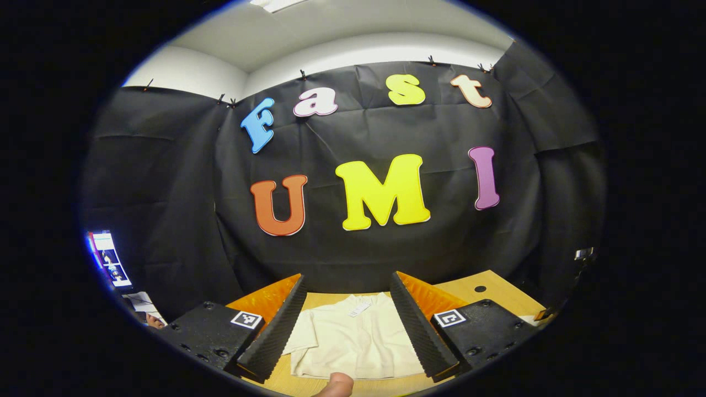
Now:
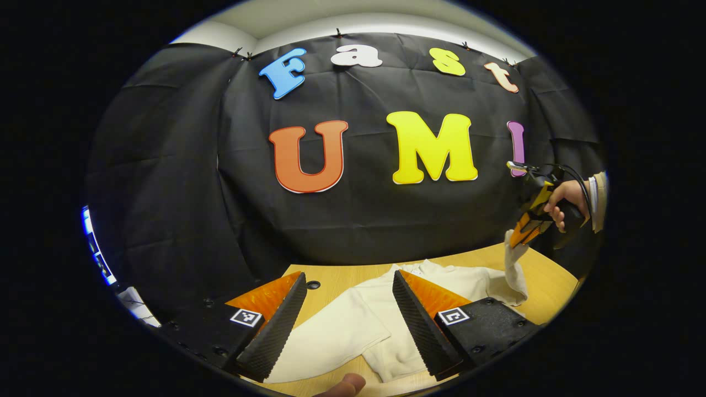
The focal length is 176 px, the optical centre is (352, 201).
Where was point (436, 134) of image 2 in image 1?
[382, 181]
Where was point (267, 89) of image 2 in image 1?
[247, 142]
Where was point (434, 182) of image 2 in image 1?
[382, 227]
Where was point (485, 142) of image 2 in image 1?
[440, 179]
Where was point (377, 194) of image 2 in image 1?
[334, 238]
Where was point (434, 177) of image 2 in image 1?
[382, 223]
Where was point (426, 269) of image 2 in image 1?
[376, 301]
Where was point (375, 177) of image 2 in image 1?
[331, 223]
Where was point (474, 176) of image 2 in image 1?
[426, 218]
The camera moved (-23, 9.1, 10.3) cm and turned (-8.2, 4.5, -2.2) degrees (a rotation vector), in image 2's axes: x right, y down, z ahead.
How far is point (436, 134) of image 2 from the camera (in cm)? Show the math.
In image 1: (382, 181)
Lens distortion: too large to triangulate
Depth by eye ≈ 53.9 cm
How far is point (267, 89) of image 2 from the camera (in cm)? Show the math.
In image 1: (247, 142)
Lens distortion: too large to triangulate
Depth by eye ≈ 60.0 cm
